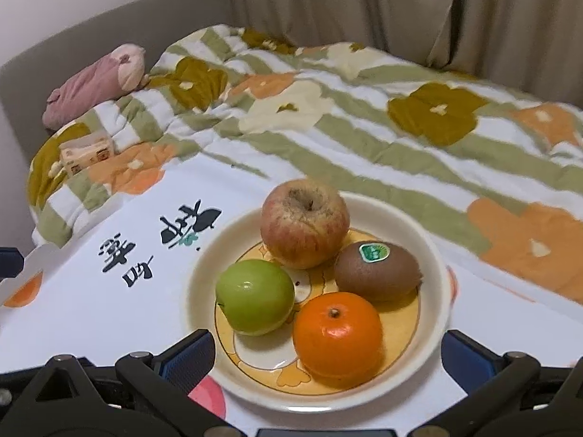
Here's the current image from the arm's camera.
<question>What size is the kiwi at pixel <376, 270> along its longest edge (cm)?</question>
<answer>6.3 cm.</answer>
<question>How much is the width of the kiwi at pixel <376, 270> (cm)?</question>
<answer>4.3 cm.</answer>
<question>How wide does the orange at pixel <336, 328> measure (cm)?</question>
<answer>5.7 cm.</answer>
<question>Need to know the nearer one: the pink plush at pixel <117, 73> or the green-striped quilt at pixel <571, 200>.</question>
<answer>The green-striped quilt.</answer>
